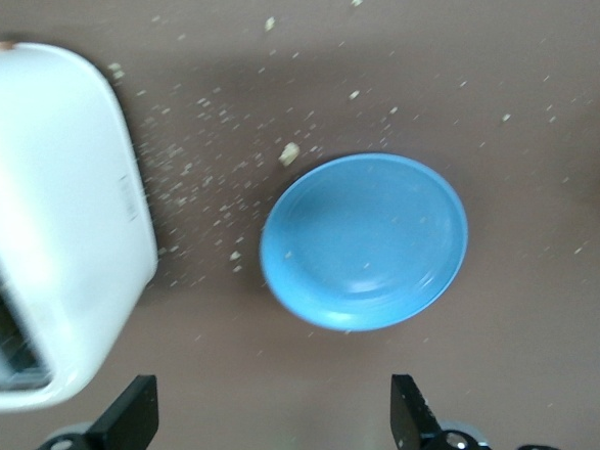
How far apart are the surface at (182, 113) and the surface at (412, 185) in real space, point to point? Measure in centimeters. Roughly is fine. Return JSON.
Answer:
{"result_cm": 21}
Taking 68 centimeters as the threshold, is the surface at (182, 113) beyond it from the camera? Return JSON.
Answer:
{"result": false}
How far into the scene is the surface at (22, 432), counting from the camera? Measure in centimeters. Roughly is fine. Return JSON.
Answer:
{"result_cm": 54}
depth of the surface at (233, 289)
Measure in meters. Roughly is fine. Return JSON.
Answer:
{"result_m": 0.43}
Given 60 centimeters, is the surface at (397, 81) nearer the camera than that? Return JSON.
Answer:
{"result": true}
